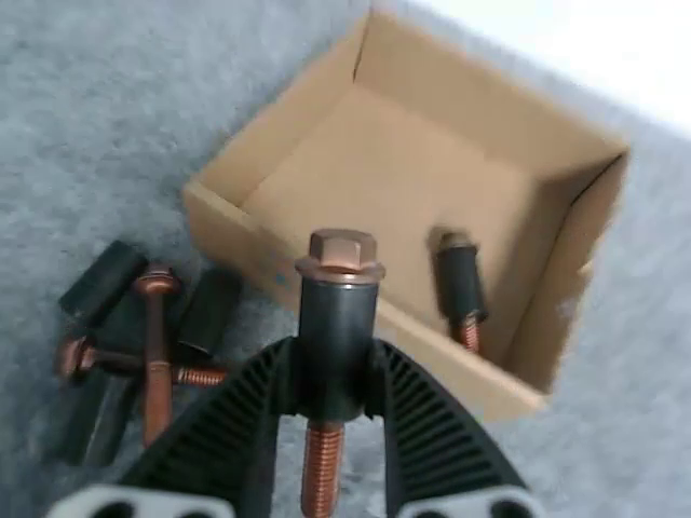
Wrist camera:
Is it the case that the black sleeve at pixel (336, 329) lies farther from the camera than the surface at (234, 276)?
nope
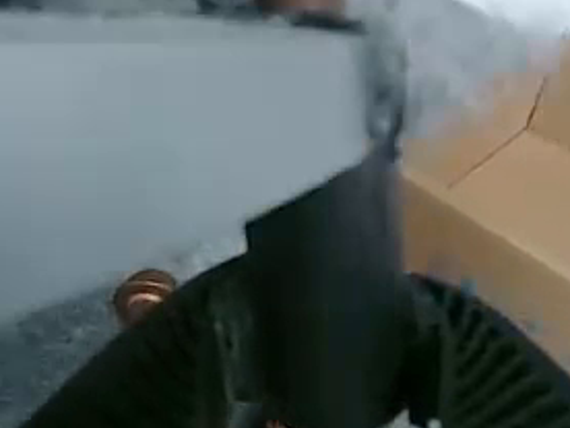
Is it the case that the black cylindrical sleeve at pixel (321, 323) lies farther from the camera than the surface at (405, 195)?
nope
